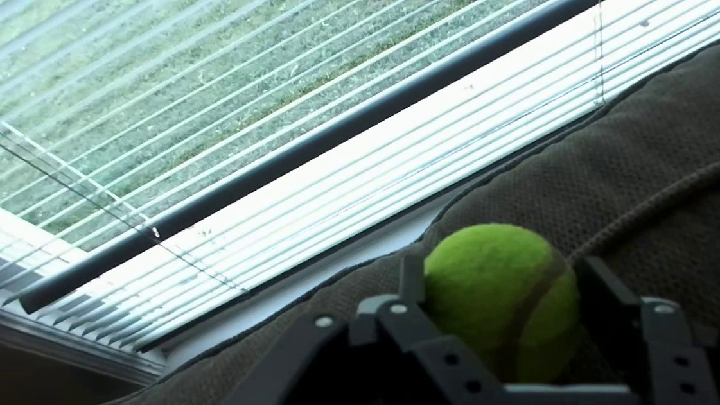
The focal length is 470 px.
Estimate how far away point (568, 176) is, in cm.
22.7
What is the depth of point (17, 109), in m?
0.38
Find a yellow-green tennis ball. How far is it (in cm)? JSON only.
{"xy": [497, 307], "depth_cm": 15.0}
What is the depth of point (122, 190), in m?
0.46
